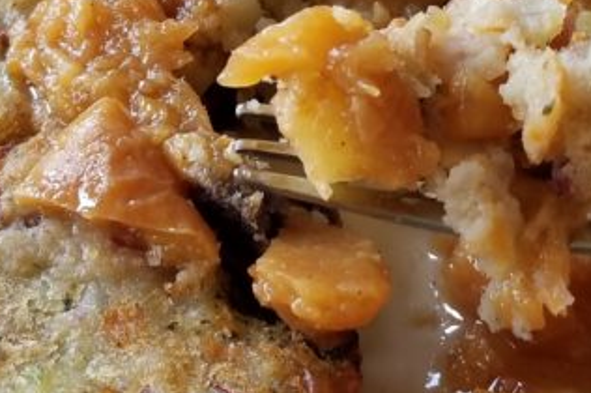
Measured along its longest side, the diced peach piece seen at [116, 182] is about 3.2 centimetres.
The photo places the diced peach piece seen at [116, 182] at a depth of 34.3 centimetres.
